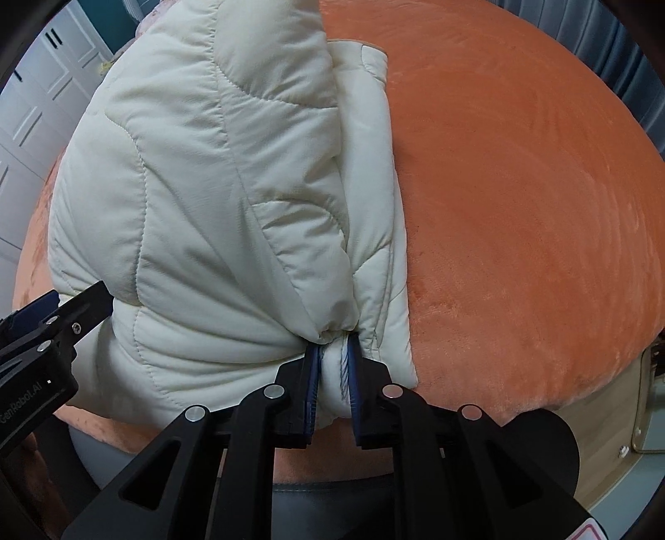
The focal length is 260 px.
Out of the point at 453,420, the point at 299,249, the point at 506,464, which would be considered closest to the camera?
the point at 506,464

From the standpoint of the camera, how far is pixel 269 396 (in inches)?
2.84

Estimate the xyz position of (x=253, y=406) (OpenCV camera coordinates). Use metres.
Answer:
(-0.023, 0.038, 0.067)

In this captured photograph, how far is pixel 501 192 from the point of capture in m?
0.127

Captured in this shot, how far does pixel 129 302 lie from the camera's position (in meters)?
0.087

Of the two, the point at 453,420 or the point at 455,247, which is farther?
the point at 455,247

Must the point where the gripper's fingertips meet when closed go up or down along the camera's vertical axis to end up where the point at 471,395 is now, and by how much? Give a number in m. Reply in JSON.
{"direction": "down", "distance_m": 0.023}

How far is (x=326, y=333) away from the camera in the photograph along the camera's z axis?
10.1 centimetres

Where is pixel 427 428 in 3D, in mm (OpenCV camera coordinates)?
(25, 39, 56)

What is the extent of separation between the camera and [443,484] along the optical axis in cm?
3.8

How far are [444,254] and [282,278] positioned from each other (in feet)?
0.296

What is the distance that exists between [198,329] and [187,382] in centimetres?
3.1

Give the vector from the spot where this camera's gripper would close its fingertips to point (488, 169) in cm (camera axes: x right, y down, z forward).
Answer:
(9.8, -10.6, 0.3)

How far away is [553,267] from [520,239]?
1.08 inches

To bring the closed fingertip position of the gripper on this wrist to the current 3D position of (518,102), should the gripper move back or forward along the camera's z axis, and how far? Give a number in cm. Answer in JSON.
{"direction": "forward", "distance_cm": 2.7}

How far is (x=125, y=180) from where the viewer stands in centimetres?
6.8

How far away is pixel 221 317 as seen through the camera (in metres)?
0.091

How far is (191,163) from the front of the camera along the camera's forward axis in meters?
0.069

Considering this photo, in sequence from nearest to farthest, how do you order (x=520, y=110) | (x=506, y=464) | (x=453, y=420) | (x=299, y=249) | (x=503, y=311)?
(x=506, y=464) → (x=453, y=420) → (x=299, y=249) → (x=503, y=311) → (x=520, y=110)

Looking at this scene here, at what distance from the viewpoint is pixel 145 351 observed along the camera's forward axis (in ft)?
0.303

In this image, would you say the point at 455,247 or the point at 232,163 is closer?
the point at 232,163

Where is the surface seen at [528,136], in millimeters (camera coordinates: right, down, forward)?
(157, -114, 138)

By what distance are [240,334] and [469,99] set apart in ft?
0.788

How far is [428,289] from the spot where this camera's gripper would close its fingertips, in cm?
5.8

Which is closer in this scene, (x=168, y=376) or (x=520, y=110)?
(x=168, y=376)

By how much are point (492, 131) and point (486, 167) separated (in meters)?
0.046

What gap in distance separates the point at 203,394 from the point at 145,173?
0.098 meters
